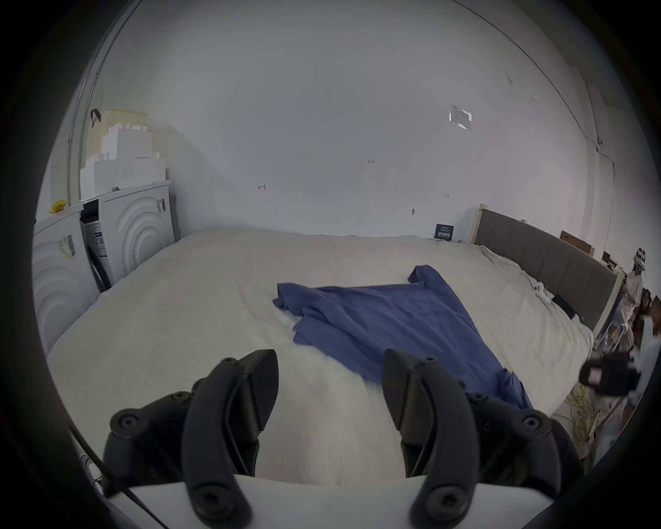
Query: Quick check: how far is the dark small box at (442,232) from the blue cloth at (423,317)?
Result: 110.4 cm
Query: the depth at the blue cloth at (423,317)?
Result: 47.6 cm
